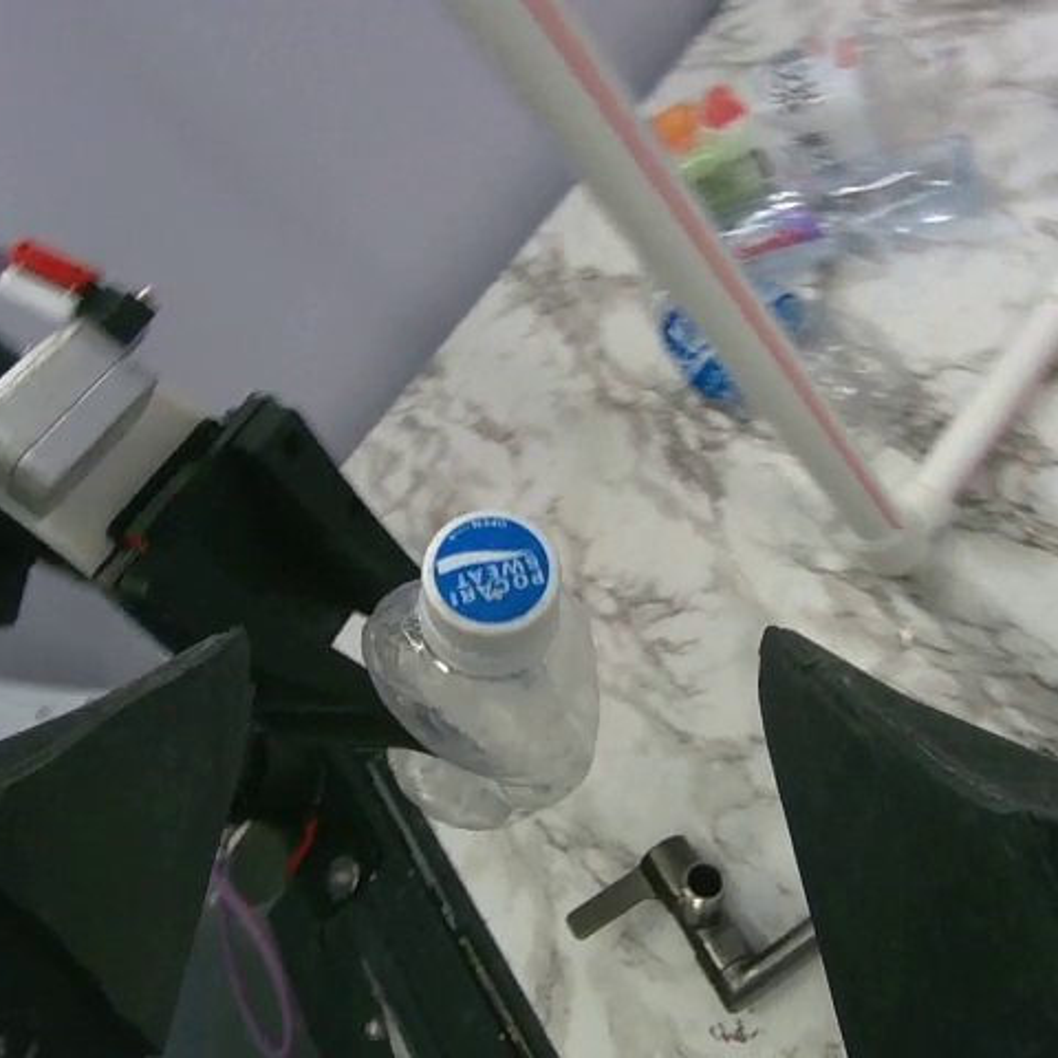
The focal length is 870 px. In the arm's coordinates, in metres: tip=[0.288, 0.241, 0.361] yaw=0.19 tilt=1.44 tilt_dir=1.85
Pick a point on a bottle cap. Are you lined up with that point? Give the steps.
Bottle cap: pixel (488, 607)
Where the gripper would land if lowered vertically: (950, 896)
Gap right in the image ≈ -0.017 m
Gap up in the image ≈ 0.019 m
Image right, in the arm's axes = (cos(yaw), sin(yaw)) = (cos(0.19), sin(0.19)) = (0.982, 0.189)
Image up, in the arm's axes = (-sin(yaw), cos(yaw)) = (-0.189, 0.982)
Move = gap right * image right + gap up * image up = -0.017 * (0.982, 0.189) + 0.019 * (-0.189, 0.982) = (-0.020, 0.015) m
Goal = tip + move = (0.288, 0.241) + (-0.020, 0.015) = (0.268, 0.256) m
Length of the move = sqrt((-0.020)^2 + 0.015^2) = 0.025 m
Lined up (within 0.02 m)? 0.025 >= 0.02, so no
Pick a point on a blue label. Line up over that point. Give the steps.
Blue label: pixel (492, 560)
Where the gripper would land if lowered vertically: (950, 896)
Gap right in the image ≈ -0.015 m
Gap up in the image ≈ 0.029 m
Image right, in the arm's axes = (cos(yaw), sin(yaw)) = (cos(0.19), sin(0.19)) = (0.982, 0.189)
Image up, in the arm's axes = (-sin(yaw), cos(yaw)) = (-0.189, 0.982)
Move = gap right * image right + gap up * image up = -0.015 * (0.982, 0.189) + 0.029 * (-0.189, 0.982) = (-0.020, 0.026) m
Goal = tip + move = (0.288, 0.241) + (-0.020, 0.026) = (0.268, 0.267) m
Length of the move = sqrt((-0.020)^2 + 0.026^2) = 0.033 m
Lined up before the move (within 0.02 m)? 0.033 >= 0.02, so no
